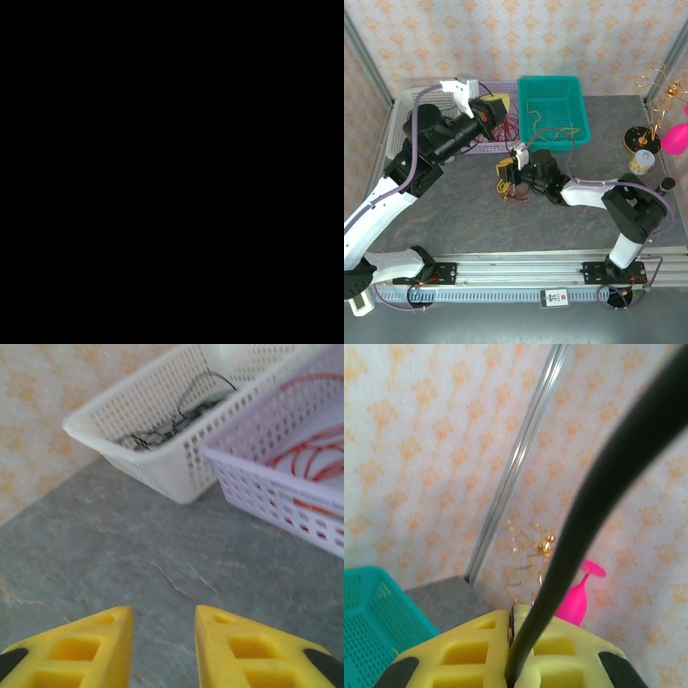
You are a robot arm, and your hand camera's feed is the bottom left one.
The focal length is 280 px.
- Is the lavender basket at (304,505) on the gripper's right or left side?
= right
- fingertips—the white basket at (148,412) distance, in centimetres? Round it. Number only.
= 45
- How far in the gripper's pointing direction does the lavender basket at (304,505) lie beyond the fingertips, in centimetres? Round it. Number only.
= 13
